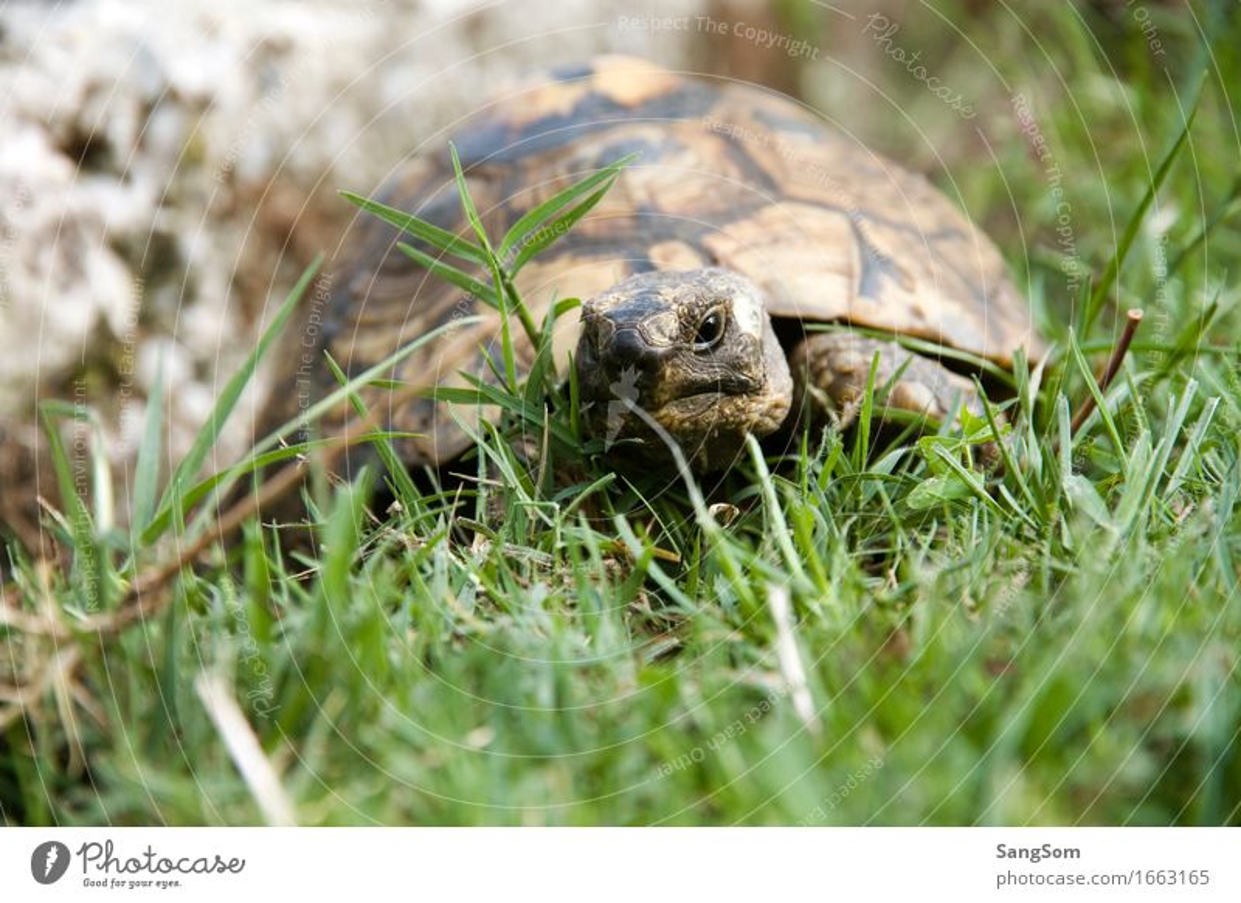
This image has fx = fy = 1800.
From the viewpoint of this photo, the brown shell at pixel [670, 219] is 32 centimeters away.
